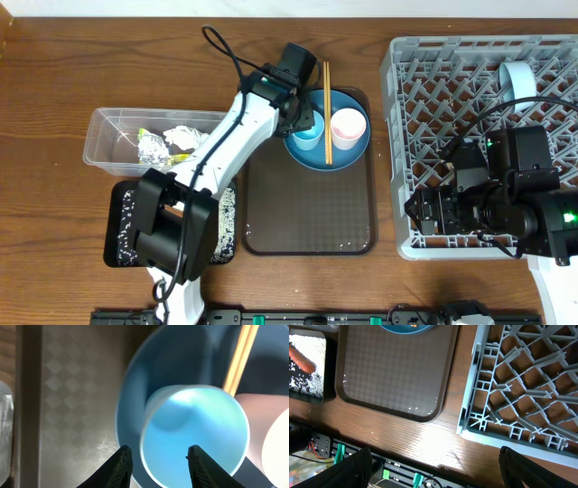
If the gripper were to line up with the light blue cup at (194, 429), would it shift left or right?
=> right
How much further along its pointing direction must the tool tip go to reach the level of the light blue cup at (194, 429) (centimetres)?
=> ~6.5 cm
